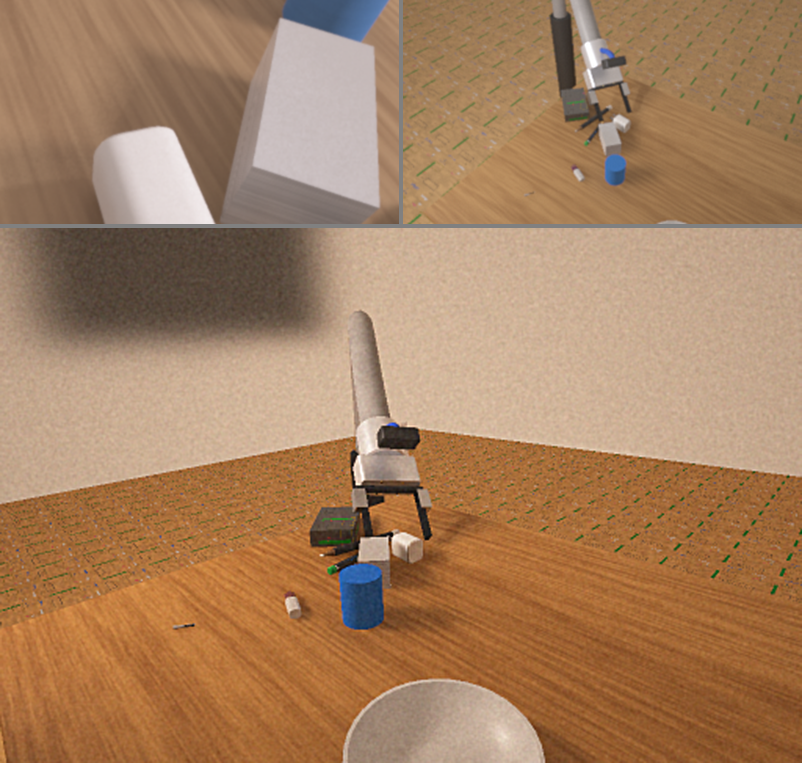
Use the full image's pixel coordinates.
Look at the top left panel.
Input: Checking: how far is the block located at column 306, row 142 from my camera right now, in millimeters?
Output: Its depth is about 145 millimeters.
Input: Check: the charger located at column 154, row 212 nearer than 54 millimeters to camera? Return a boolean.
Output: False
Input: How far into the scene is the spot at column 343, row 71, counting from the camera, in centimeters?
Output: Looks like 17.0 centimeters.
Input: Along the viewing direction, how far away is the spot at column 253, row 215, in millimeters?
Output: It's roughly 155 millimeters from the lens.
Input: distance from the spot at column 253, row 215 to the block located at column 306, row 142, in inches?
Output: The distance is about 1.2 inches.
